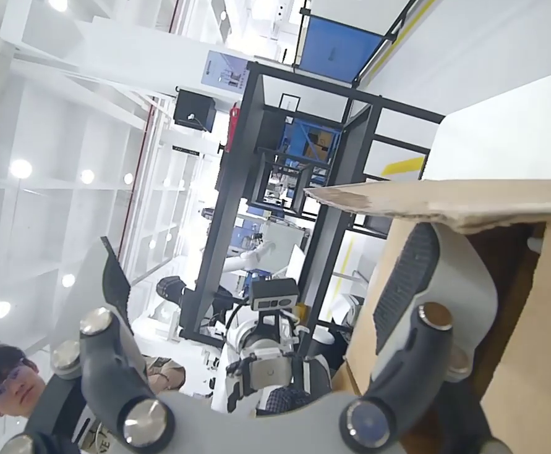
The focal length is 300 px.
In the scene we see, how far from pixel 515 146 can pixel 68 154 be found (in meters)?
5.156

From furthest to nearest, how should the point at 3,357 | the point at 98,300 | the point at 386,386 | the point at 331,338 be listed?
the point at 331,338, the point at 3,357, the point at 98,300, the point at 386,386

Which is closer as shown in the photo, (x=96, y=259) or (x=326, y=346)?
(x=96, y=259)

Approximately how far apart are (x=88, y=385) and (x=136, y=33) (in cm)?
442.8

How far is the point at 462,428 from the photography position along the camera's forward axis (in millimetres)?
73

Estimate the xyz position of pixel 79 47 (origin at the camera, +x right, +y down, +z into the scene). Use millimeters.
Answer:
(-2466, -2210, 3440)

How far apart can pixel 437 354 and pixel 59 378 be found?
3.65 inches

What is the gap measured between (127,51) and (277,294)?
4.197 metres

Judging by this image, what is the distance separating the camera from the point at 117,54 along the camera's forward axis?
3.455 metres

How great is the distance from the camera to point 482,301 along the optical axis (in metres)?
0.075

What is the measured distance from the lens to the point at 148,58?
345.9cm

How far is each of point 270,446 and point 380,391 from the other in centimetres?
2.4

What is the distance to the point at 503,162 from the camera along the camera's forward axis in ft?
1.351

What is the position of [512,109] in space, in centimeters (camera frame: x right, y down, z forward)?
(34.2, -16.6, 40.8)

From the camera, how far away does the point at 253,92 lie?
763 mm

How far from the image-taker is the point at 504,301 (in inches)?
13.76

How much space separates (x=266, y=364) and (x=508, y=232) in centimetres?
33.3

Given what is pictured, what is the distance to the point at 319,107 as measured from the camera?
3639mm

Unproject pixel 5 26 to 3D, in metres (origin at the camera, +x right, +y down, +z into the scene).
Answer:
(-2.972, -2.188, 2.883)

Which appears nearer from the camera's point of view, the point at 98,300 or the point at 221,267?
the point at 98,300

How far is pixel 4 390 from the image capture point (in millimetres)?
815

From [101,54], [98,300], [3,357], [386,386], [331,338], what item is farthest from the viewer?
[101,54]

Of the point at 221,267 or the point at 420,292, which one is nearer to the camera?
the point at 420,292
